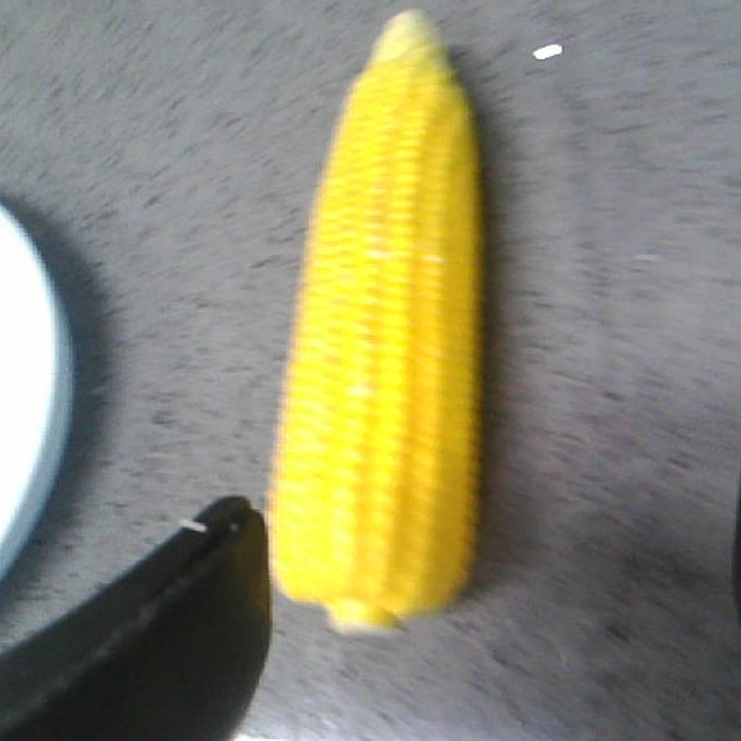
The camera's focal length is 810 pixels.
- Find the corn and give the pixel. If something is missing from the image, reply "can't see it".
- 383,331
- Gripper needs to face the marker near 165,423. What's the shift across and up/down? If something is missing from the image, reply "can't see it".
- can't see it
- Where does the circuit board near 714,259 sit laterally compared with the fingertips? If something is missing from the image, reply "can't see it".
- can't see it
